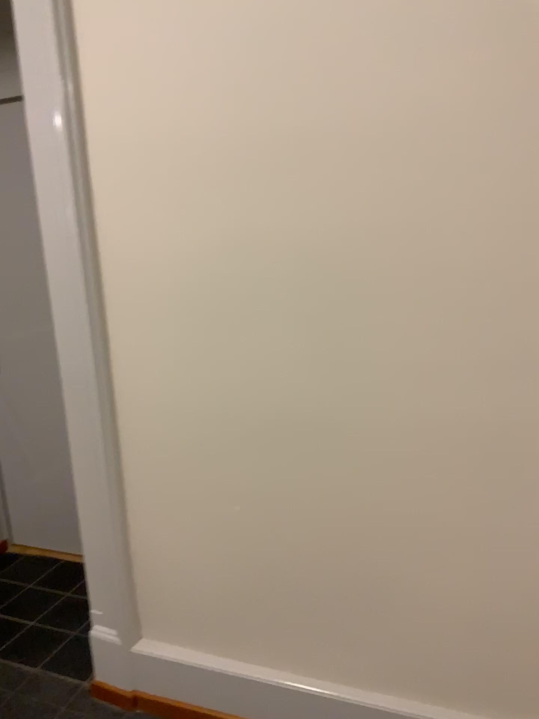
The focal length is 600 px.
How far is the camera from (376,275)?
4.42 ft

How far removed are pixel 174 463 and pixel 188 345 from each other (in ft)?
1.13

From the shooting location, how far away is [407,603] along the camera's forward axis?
148 cm

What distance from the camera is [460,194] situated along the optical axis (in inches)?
49.0

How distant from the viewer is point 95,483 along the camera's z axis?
1705mm

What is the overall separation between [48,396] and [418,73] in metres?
2.06

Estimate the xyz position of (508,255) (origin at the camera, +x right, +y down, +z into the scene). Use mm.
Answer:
(497, -199, 1233)

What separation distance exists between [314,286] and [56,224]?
27.8 inches

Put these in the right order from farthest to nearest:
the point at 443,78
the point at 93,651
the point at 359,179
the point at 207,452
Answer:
the point at 93,651 → the point at 207,452 → the point at 359,179 → the point at 443,78

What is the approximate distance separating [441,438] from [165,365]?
0.73 m

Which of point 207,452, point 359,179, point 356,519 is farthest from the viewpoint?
point 207,452

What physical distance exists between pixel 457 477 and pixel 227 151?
0.93 meters

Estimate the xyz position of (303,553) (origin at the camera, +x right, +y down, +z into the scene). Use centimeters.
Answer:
(9, 53, 156)

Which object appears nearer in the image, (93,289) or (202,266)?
(202,266)

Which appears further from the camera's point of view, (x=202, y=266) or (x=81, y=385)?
(x=81, y=385)

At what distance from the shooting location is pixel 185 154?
145 cm

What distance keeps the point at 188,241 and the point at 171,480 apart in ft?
2.18

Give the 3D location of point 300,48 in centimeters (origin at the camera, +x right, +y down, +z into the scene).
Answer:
(7, -66, 130)

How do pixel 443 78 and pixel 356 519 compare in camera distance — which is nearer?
pixel 443 78

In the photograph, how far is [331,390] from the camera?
56.7 inches

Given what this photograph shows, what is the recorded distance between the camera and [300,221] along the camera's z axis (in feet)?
4.54

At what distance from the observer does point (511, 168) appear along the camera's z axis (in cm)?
120

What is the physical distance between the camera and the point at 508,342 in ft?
4.17
